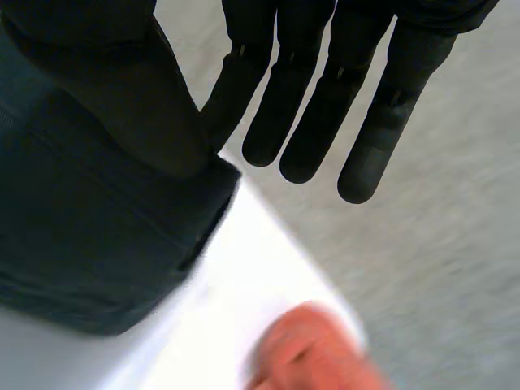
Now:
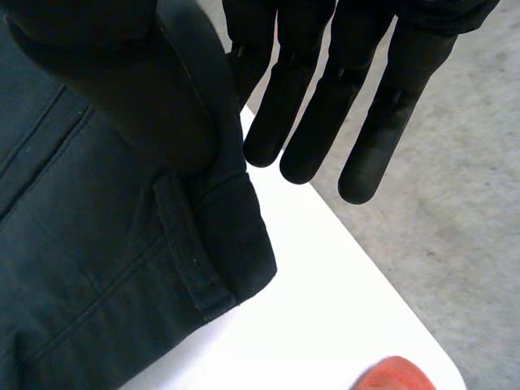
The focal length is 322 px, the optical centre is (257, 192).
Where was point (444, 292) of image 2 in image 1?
[344, 243]
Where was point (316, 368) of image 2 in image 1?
[219, 319]
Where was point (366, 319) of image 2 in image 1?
[273, 270]
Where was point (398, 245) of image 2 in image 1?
[301, 198]
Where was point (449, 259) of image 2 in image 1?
[349, 208]
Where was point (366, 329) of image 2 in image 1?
[272, 279]
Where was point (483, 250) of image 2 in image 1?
[380, 197]
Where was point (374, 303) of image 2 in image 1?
[279, 255]
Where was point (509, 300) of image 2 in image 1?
[399, 243]
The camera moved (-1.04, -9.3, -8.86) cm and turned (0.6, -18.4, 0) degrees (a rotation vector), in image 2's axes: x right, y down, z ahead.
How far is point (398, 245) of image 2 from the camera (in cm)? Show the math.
In image 1: (301, 198)
Lens distortion: small
With the camera's turn undone = (301, 198) rotated by (-0.6, 18.4, 0) degrees = (415, 202)
Shift in y = 202 - 245 = -43 px
Pixels from centre = 202 - 192 = 10 px
Depth = (focal length × move down - pixels from centre × move ahead) / shift = (322 × (-9.3) - 10 × (-8.86)) / (-43) = (-2994.6 - (-88.6)) / (-43) = -2906 / (-43) = 67.6 cm
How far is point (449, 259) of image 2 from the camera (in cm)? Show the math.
In image 1: (349, 208)
Lens distortion: small
With the camera's turn undone = (349, 208) rotated by (-0.6, 18.4, 0) degrees = (477, 214)
Shift in y = 214 - 259 = -45 px
Pixels from centre = 214 - 192 = 22 px
Depth = (focal length × move down - pixels from centre × move ahead) / shift = (322 × (-9.3) - 22 × (-8.86)) / (-45) = (-2994.6 - (-194.92)) / (-45) = -2799.68 / (-45) = 62.2 cm
